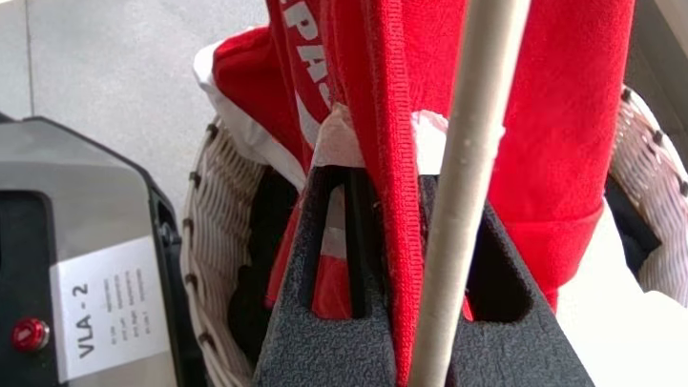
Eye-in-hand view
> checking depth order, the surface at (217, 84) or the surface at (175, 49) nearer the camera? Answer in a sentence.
Comparing how far the surface at (217, 84) and the surface at (175, 49) are from the camera, the nearer is the surface at (217, 84).
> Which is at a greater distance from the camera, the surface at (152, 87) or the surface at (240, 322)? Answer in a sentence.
Of the surface at (152, 87) and the surface at (240, 322), the camera is farther from the surface at (152, 87).
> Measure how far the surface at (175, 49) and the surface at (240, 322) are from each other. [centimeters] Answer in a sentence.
In the real scene, the surface at (175, 49) and the surface at (240, 322) are separated by 56.9 cm, point to point.
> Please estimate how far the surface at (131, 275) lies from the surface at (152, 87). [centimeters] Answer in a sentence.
In the real scene, the surface at (131, 275) and the surface at (152, 87) are separated by 43.3 cm, point to point.
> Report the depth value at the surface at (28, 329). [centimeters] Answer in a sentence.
From the viewpoint of this photo, the surface at (28, 329) is 51.0 cm away.
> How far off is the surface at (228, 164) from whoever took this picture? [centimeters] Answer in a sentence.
Measured from the camera, the surface at (228, 164) is 48.1 cm away.
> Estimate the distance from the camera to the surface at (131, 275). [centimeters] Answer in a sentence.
The surface at (131, 275) sits 51.6 cm from the camera.
